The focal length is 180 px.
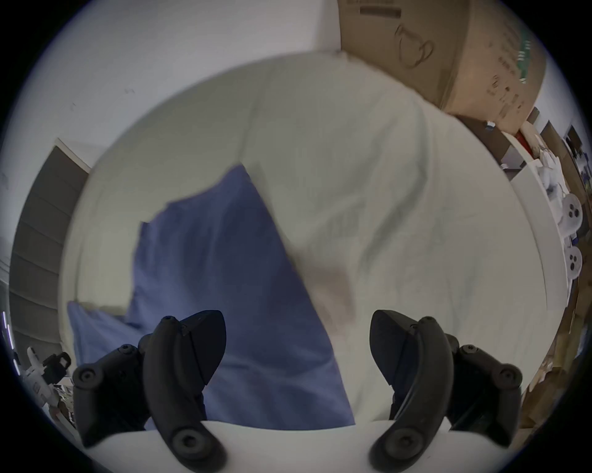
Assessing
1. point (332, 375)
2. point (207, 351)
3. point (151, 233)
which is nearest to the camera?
point (207, 351)

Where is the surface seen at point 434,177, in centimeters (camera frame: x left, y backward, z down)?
(-16.3, -15.6, -7.0)

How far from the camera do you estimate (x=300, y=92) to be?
0.832 feet

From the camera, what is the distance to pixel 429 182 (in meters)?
0.155

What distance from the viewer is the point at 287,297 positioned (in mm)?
132

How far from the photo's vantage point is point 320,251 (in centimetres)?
14.3

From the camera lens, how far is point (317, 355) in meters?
0.113

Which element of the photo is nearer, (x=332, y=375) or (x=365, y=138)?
(x=332, y=375)

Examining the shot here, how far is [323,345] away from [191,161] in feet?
0.922

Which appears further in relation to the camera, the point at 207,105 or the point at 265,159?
the point at 207,105

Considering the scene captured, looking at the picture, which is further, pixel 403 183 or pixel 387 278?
pixel 403 183

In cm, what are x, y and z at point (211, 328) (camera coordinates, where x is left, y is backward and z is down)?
(4.9, -8.6, 5.3)

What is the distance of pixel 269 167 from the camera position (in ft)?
0.609

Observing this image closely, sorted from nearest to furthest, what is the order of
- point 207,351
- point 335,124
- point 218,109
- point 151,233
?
point 207,351 → point 151,233 → point 335,124 → point 218,109

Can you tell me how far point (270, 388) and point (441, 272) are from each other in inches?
7.04

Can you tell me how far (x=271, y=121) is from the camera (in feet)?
0.730

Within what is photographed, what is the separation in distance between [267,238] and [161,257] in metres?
0.132

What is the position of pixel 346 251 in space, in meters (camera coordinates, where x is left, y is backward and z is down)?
(-0.042, -0.141, 0.012)

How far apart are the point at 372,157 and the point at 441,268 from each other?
139 mm

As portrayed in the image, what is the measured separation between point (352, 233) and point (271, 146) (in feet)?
0.481

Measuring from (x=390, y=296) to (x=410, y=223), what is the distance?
2.79 inches

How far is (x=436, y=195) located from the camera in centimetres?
14.9

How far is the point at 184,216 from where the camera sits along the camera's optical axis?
6.97 inches
